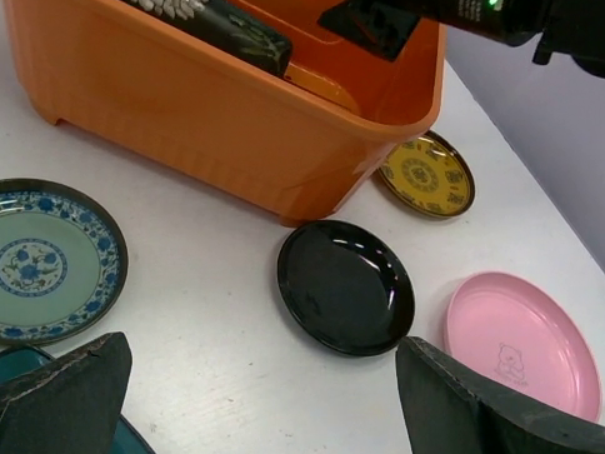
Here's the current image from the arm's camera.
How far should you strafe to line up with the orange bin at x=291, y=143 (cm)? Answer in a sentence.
The horizontal offset in the image from the tool tip to the orange bin at x=291, y=143 is 1.5 centimetres right.
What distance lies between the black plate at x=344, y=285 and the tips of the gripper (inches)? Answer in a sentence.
The distance separating the black plate at x=344, y=285 from the fingertips is 13.9 inches.
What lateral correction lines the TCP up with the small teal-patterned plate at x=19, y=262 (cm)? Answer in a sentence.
For the fingers to line up with the small teal-patterned plate at x=19, y=262, the hand should shift 20.3 centimetres left.
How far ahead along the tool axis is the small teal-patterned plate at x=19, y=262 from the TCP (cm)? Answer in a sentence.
Along the tool axis, the small teal-patterned plate at x=19, y=262 sits beyond the tool tip by 18.1 centimetres.
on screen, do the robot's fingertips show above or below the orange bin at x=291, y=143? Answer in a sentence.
The robot's fingertips appear below the orange bin at x=291, y=143 in the shot.
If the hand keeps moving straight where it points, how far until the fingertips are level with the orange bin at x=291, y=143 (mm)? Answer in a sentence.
Along the tool axis, the orange bin at x=291, y=143 sits beyond the tool tip by 262 millimetres.
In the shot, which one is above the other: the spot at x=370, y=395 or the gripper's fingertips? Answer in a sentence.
The gripper's fingertips appear above the spot at x=370, y=395 in the shot.
